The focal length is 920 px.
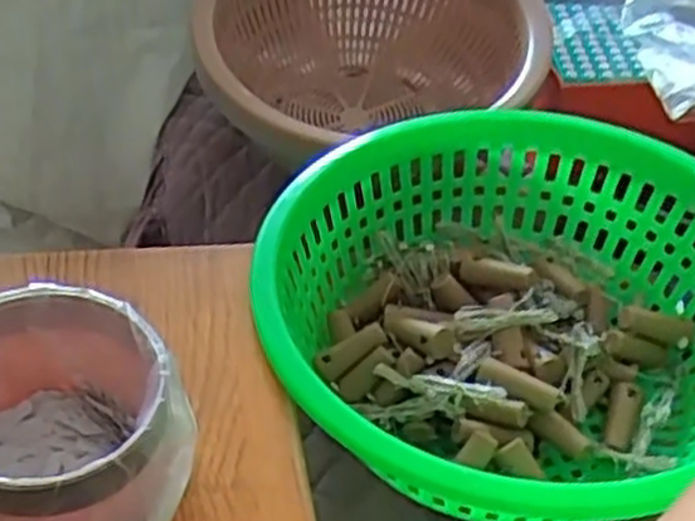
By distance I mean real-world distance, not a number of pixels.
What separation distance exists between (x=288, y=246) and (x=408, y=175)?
0.122 metres

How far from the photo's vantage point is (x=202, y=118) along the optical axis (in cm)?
84.8

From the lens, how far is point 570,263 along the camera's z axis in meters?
0.690

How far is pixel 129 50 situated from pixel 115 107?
73mm

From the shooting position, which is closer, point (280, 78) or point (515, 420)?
point (515, 420)

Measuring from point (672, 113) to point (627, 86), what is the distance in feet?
0.201

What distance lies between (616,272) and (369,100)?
285 mm

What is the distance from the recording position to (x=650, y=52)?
2.524ft

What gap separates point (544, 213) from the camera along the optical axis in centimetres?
70.9

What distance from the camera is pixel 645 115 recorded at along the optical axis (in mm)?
738

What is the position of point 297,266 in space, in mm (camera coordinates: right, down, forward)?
(-34, 4, 617)

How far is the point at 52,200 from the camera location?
3.158 ft

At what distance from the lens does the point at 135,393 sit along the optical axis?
453 mm

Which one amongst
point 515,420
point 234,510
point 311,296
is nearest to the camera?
point 234,510

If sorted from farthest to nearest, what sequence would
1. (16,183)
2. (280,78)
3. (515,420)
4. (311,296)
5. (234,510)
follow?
(16,183), (280,78), (311,296), (515,420), (234,510)

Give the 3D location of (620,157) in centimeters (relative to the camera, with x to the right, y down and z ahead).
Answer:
(18.5, -6.9, 67.0)

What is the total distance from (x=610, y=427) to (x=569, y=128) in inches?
8.17

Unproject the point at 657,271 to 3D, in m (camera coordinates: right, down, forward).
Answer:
(0.214, 0.009, 0.673)

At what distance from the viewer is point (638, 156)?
662mm

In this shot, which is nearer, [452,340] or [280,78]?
[452,340]

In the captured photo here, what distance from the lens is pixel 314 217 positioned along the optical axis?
630mm

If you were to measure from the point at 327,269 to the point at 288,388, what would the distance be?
0.164 meters

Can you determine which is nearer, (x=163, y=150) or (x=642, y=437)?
(x=642, y=437)
